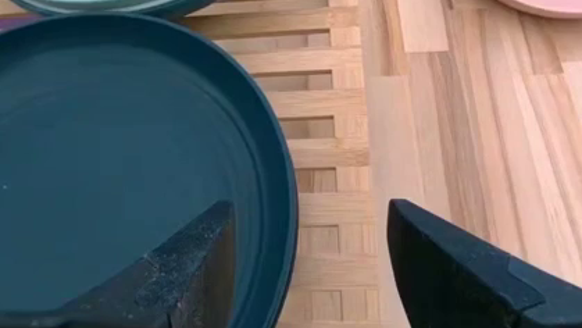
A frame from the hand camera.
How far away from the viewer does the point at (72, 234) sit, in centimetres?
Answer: 19.1 cm
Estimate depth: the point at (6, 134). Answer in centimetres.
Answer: 20.3 cm
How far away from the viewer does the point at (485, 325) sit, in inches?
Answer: 2.7 in
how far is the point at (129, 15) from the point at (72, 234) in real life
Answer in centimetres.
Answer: 10.0 cm
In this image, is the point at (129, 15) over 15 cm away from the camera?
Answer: Yes
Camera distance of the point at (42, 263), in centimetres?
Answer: 18.6 cm
